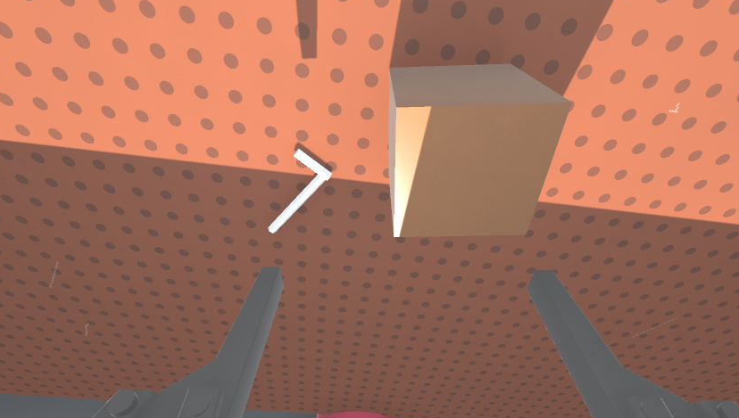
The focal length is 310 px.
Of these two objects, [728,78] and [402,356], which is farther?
[402,356]

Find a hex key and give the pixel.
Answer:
(305, 192)

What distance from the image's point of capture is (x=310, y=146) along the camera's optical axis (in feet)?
0.464

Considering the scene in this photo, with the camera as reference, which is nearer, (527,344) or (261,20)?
(261,20)

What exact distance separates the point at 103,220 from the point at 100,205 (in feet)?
0.035

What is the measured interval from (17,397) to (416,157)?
1.600ft

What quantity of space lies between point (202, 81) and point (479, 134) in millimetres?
109

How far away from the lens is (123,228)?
171mm

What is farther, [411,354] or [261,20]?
[411,354]

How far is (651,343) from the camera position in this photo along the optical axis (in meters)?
0.233

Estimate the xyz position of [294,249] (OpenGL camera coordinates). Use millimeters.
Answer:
(-43, -23, -179)

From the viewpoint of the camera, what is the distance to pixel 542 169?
9.5 cm

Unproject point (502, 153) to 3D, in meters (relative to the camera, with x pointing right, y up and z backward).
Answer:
(0.039, 0.016, -0.092)

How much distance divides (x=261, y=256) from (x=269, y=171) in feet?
0.192

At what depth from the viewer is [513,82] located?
0.100m

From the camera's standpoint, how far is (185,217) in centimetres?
16.6

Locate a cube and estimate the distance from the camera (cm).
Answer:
(469, 148), 9.1 cm

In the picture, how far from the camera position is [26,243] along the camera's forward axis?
17.9 cm

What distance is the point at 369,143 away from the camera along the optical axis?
141mm
